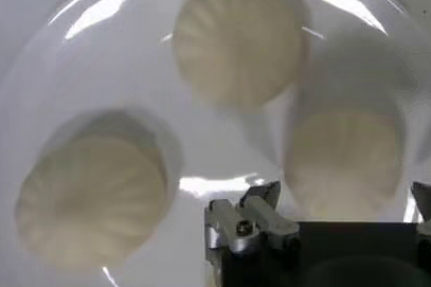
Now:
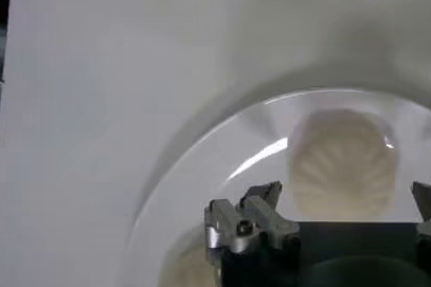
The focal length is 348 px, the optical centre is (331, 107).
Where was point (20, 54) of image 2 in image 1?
out of view
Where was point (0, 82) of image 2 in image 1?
out of view
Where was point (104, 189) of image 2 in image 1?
out of view
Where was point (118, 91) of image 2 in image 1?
out of view
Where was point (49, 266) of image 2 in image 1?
out of view
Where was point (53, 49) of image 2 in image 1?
out of view
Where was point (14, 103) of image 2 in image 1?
out of view
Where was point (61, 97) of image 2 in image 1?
out of view
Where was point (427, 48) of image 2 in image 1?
out of view
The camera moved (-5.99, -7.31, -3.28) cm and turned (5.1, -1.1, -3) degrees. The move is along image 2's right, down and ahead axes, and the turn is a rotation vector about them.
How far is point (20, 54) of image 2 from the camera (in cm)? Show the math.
Match in image 1: out of view, so can't triangulate
Depth: about 27.0 cm
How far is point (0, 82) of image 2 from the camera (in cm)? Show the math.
Match in image 1: out of view, so can't triangulate
Depth: about 26.9 cm
